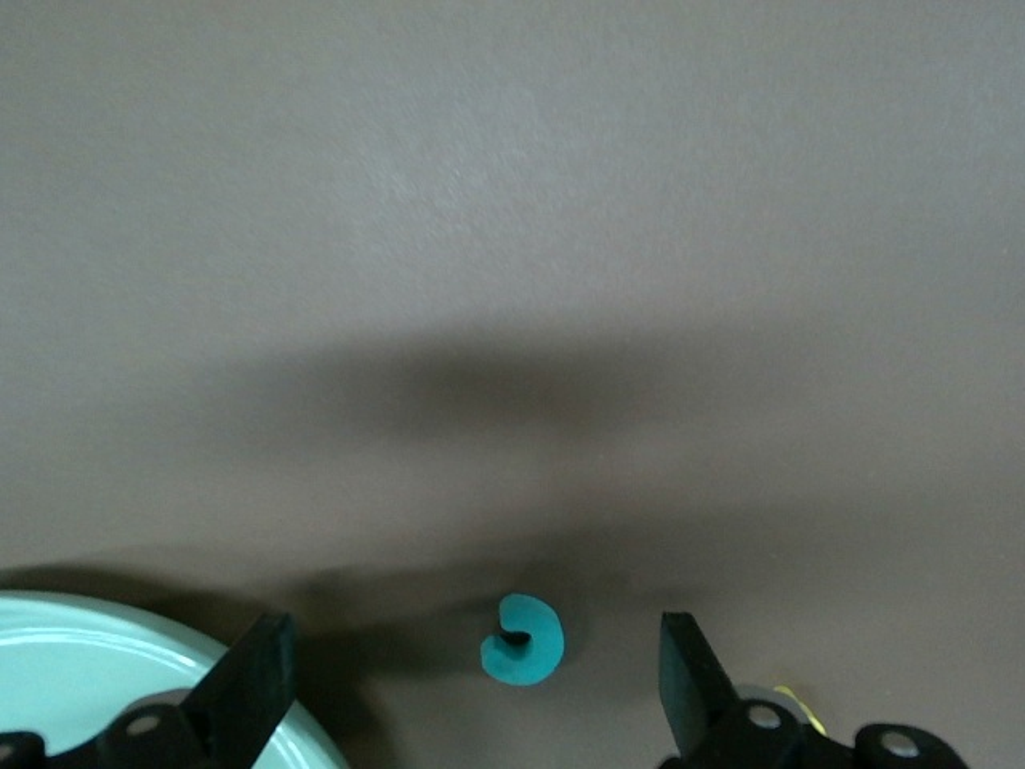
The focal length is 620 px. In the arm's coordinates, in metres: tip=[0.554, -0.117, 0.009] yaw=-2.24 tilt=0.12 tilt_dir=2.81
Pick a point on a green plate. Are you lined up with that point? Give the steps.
Green plate: at (80, 657)
Spot straight below the gripper: (479, 590)
Error right in the image ~ -0.111 m
Error up in the image ~ -0.011 m
Image right, in the arm's axes = (cos(yaw), sin(yaw)) = (cos(-2.24), sin(-2.24)) = (-0.620, -0.784)
Image up, in the arm's axes = (-sin(yaw), cos(yaw)) = (0.784, -0.620)
Move = error right * image right + error up * image up = -0.111 * (-0.620, -0.784) + (-0.011) * (0.784, -0.620) = (0.060, 0.094) m
Goal = tip + move = (0.554, -0.117) + (0.060, 0.094) = (0.614, -0.023) m
Distance to move = sqrt(0.060**2 + 0.094**2) = 0.112 m
Lined up (within 0.02 m)? 0.112 >= 0.02, so no
